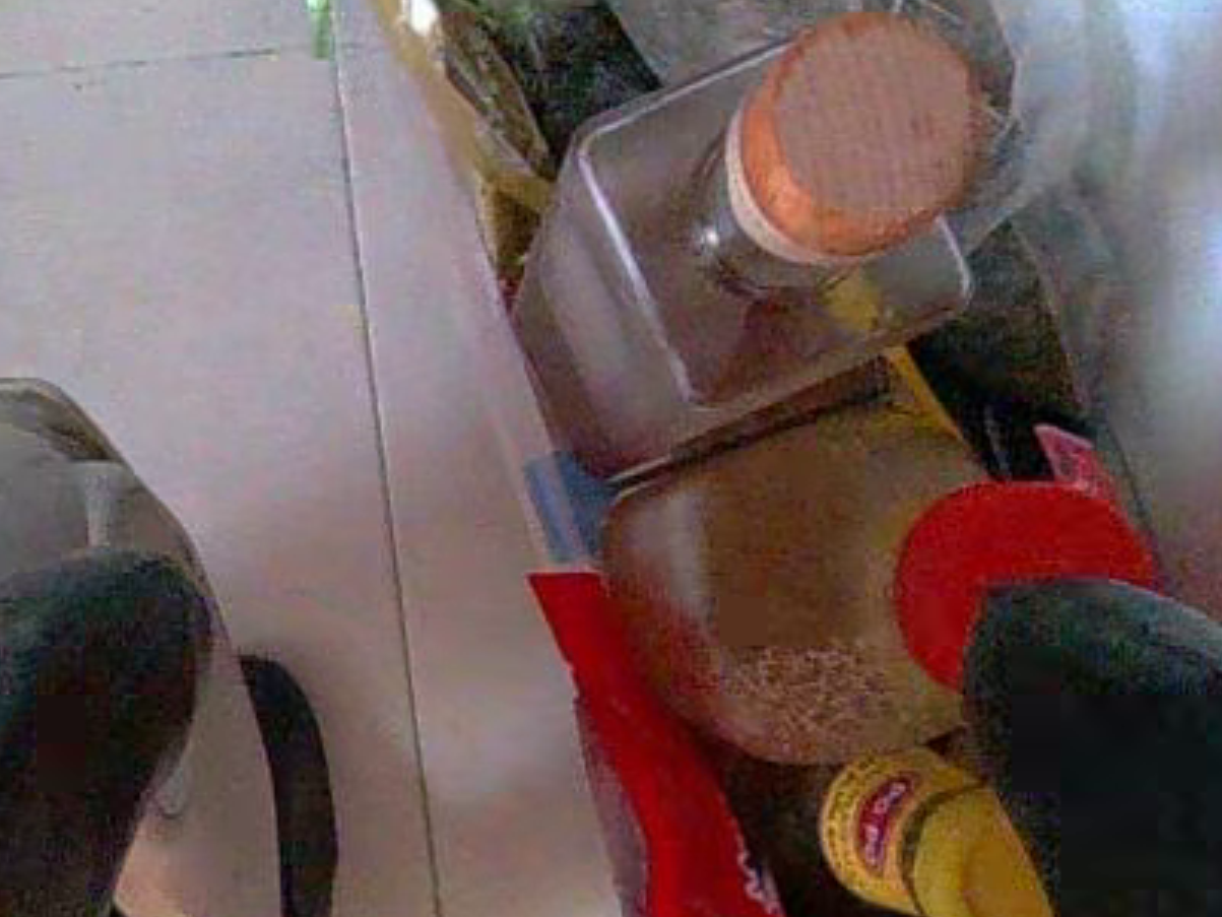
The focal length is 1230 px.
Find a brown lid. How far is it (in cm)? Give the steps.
Location: (863, 120)
Endpoints: (748, 188), (969, 78)
Size in the image = √((969 − 748)² + (188 − 78)²) = 247 px
Real size ≈ 2.9 cm
Depth = focal length × real size ÷ size in the image = 1230 × 2.9 ÷ 247 = 14.4 cm
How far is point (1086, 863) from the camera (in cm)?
8.7
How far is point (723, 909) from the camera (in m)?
0.214
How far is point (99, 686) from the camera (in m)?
0.085
